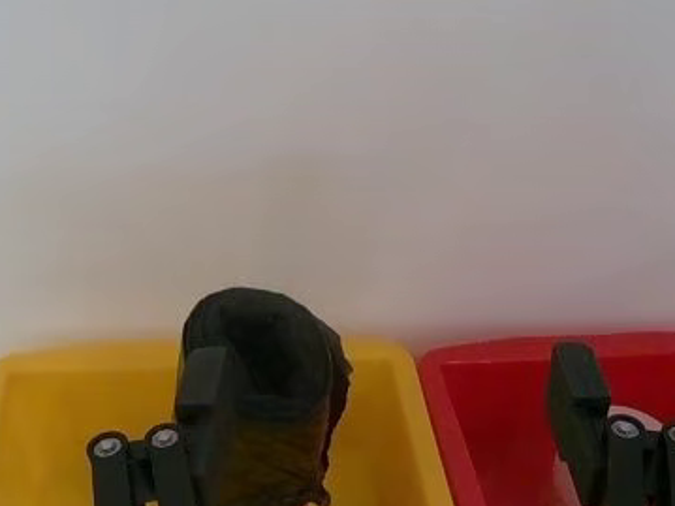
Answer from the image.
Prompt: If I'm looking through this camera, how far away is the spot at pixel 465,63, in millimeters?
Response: 282

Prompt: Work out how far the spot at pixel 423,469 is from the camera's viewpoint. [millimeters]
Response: 301

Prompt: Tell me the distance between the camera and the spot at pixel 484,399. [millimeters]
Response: 361

